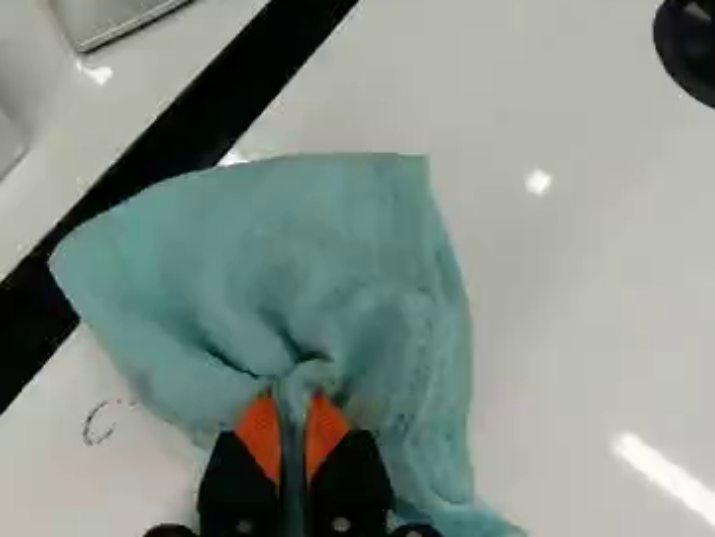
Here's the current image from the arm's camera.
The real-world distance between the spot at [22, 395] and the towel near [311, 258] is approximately 0.14 m.
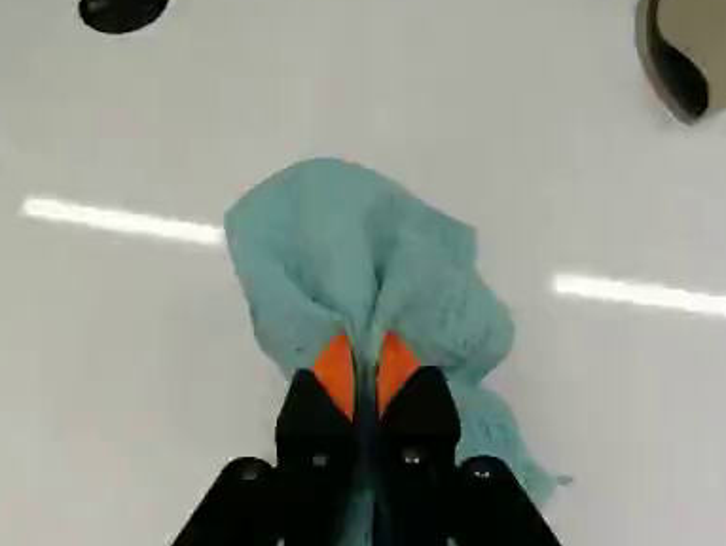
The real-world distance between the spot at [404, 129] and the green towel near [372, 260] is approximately 0.26 m.
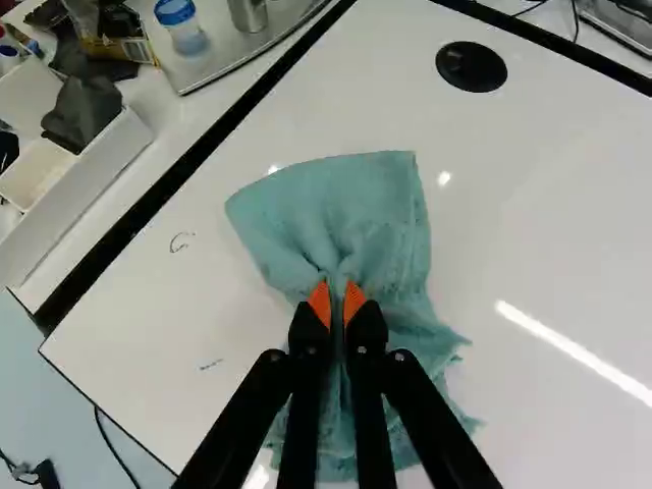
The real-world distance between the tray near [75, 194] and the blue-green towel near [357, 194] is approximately 0.32 m.
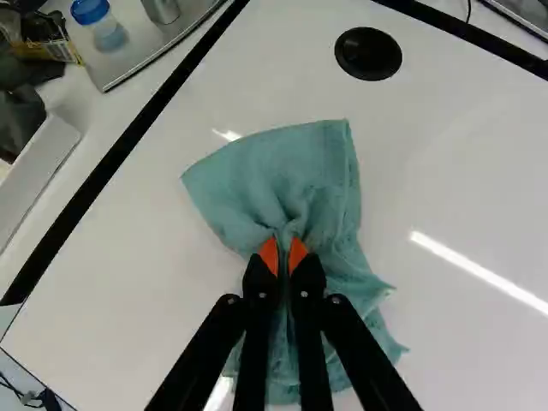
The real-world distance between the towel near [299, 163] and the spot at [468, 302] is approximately 0.22 m.
